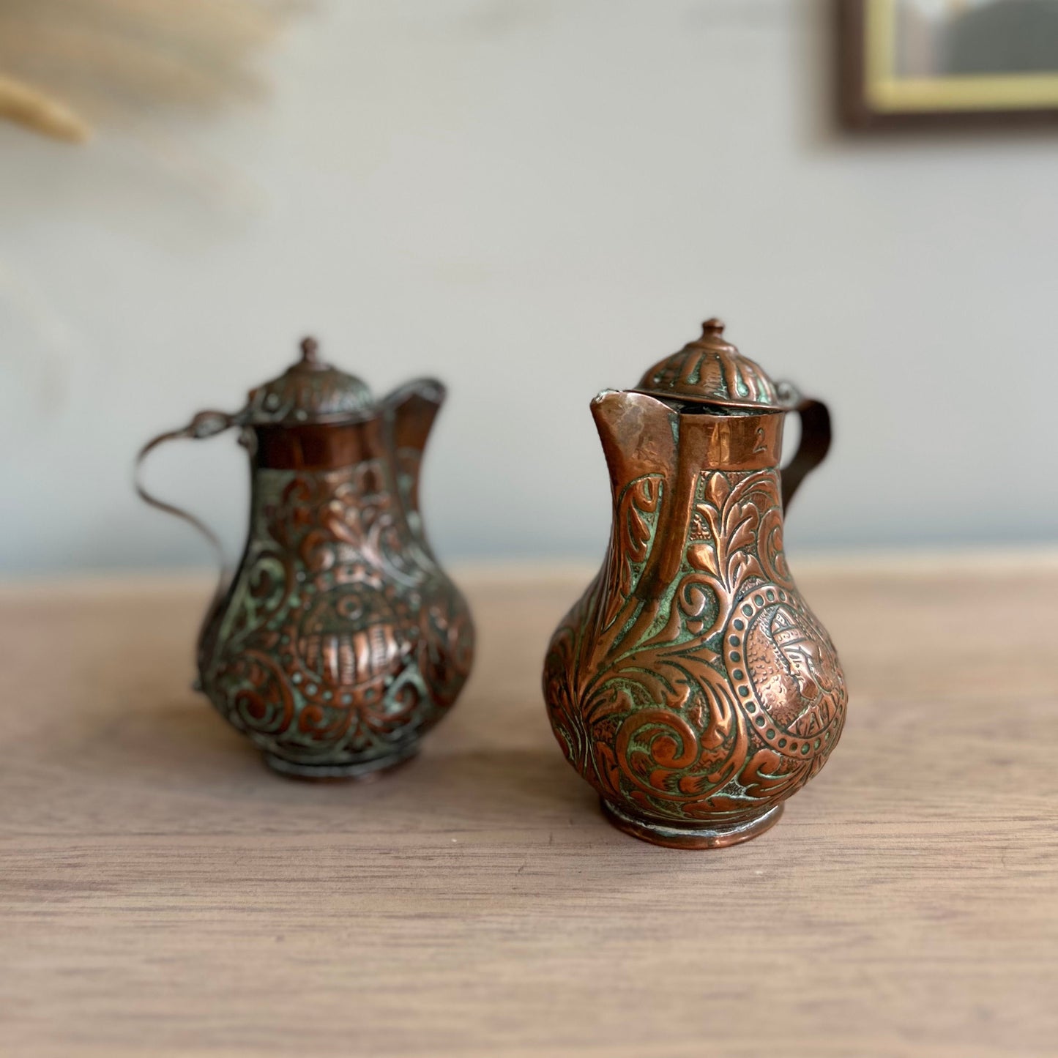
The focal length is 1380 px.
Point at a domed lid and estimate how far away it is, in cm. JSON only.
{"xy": [714, 375], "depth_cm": 30.7}
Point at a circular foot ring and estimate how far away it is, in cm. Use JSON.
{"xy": [687, 832], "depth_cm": 32.9}
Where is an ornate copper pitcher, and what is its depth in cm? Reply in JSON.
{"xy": [696, 611], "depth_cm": 31.0}
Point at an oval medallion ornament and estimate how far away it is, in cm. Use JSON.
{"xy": [785, 673], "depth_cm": 31.0}
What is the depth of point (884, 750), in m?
0.374
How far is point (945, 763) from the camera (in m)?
0.365
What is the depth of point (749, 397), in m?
0.306
